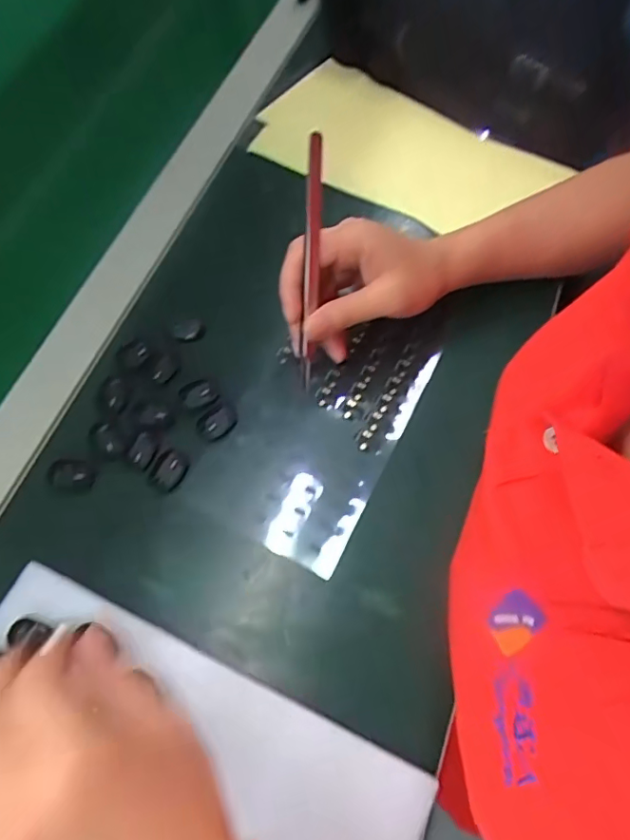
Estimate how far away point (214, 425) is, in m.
0.367
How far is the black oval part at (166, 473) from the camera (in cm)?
35.4
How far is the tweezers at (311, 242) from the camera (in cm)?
34.1
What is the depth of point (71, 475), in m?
0.351
